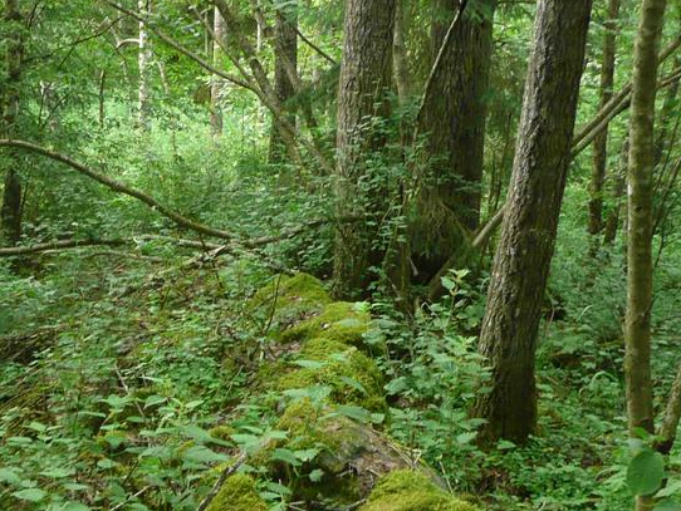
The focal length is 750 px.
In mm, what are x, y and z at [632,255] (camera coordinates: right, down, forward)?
(1314, 5, 3652)

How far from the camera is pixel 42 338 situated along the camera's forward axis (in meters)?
6.84

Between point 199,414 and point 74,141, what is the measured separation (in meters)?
6.63

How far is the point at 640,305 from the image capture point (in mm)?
3689

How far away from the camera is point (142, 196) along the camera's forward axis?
22.4 ft

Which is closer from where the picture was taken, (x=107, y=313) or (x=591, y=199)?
(x=107, y=313)

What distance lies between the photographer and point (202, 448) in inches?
135

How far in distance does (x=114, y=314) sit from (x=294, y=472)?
3.20 m

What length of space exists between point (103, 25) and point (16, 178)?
2602 millimetres

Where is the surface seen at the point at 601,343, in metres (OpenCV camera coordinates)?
(2.66, 0.92, 8.22)

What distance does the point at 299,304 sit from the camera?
677cm

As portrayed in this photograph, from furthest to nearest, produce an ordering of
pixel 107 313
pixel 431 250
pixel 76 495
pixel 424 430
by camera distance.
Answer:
pixel 431 250, pixel 107 313, pixel 424 430, pixel 76 495

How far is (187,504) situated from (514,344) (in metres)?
3.02

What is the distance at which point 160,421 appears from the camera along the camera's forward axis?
442 cm

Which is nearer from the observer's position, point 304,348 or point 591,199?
point 304,348

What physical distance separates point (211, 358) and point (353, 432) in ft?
6.02

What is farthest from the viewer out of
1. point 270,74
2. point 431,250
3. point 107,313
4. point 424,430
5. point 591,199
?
point 270,74

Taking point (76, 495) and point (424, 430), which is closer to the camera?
point (76, 495)

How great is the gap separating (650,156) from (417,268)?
473 centimetres

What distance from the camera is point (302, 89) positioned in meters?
9.77

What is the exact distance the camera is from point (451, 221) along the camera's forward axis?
8.17 metres

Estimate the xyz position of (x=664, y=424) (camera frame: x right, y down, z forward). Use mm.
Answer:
(1489, 797, 3726)

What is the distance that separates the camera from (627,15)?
11499mm
